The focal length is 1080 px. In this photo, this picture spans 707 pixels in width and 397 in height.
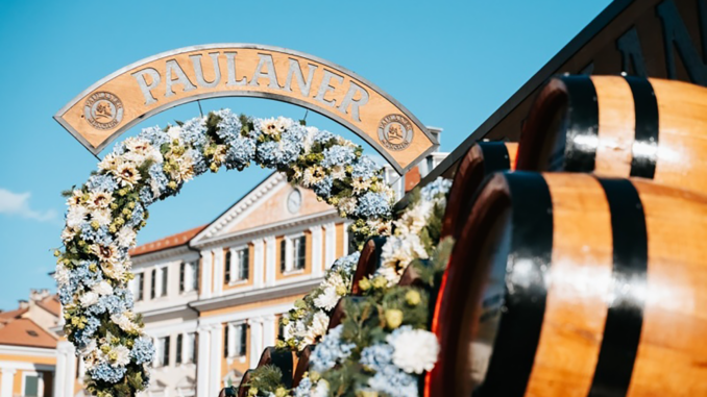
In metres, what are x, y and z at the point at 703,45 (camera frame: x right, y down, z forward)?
(1.70, -0.75, 5.27)

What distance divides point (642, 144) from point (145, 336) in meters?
8.07

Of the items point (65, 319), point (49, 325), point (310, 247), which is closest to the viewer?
point (65, 319)

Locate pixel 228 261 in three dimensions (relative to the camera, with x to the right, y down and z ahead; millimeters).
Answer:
(-5986, 3006, 52031)

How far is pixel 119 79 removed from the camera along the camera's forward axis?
1169 cm

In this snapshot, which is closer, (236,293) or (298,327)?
(298,327)

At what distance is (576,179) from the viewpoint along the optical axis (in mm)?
3207

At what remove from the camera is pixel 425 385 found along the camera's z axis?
371 centimetres

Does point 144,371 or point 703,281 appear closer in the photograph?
point 703,281

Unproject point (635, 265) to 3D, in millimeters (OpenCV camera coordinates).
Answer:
(779, 184, 2992)

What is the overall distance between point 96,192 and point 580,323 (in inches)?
331

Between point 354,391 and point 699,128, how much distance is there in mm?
1504

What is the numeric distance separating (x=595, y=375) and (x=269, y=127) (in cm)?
859

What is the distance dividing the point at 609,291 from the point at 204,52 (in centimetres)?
938

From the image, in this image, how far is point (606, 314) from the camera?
2961 millimetres

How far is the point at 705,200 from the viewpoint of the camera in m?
3.21

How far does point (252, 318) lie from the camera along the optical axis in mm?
49094

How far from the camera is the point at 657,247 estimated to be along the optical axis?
3023mm

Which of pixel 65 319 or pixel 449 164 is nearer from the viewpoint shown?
pixel 449 164

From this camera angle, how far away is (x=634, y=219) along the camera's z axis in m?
3.05

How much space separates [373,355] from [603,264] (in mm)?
1083

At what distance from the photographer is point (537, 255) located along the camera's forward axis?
3.01 m

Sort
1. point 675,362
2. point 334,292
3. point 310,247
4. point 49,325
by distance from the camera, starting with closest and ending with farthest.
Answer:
point 675,362 → point 334,292 → point 310,247 → point 49,325
